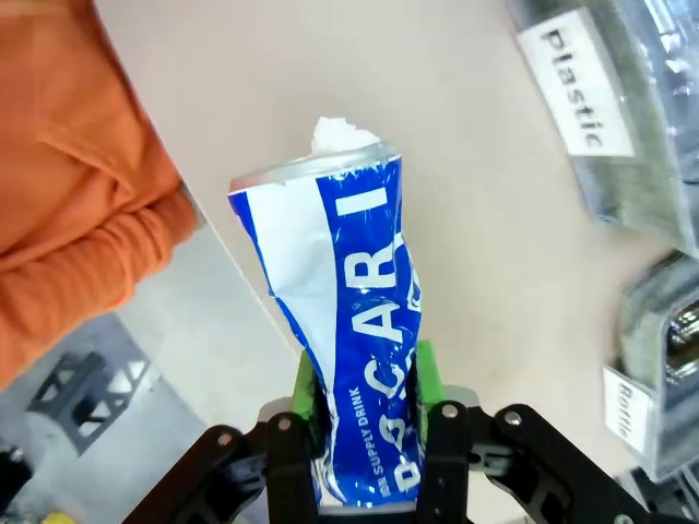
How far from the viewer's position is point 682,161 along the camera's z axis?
168mm

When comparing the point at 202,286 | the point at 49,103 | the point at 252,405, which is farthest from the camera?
the point at 252,405

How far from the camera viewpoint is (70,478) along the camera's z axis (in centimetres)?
193.4

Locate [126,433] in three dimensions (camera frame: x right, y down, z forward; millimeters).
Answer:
(-1132, 836, 1655)

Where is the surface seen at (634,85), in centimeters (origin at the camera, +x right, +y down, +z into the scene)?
(17.0, -11.0, 17.5)

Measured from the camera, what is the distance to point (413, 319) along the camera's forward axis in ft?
0.347

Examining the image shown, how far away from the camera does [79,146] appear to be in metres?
0.256

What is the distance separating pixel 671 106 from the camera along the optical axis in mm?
158

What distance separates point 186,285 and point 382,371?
1341 millimetres

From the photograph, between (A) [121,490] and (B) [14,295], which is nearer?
(B) [14,295]

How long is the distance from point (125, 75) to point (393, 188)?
12.54 inches

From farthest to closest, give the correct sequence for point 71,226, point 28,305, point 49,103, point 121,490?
point 121,490 > point 71,226 > point 28,305 > point 49,103

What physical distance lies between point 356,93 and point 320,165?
0.215 metres

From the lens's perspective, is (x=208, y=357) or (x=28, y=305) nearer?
(x=28, y=305)

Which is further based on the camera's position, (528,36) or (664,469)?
(664,469)

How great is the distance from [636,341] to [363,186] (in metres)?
0.360

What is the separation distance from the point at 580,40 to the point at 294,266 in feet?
0.799

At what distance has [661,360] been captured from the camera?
0.272m

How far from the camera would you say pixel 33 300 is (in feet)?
0.839

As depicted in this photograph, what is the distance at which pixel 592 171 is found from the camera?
27.0 cm

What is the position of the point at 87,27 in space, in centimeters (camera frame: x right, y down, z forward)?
(-22.2, -20.3, 23.6)

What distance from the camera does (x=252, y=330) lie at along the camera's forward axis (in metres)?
1.363

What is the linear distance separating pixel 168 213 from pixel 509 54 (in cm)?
37.3
